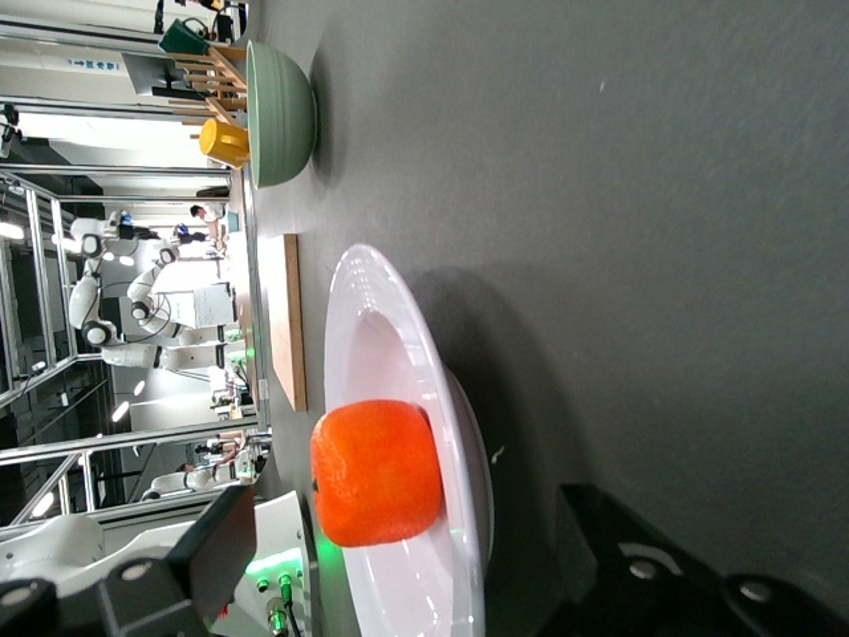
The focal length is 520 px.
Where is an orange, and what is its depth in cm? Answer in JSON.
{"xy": [376, 463], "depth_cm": 20.9}
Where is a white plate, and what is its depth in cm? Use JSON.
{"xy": [417, 587], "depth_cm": 24.9}
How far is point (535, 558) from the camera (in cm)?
17.5
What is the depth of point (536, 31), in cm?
15.6
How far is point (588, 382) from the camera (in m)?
0.145
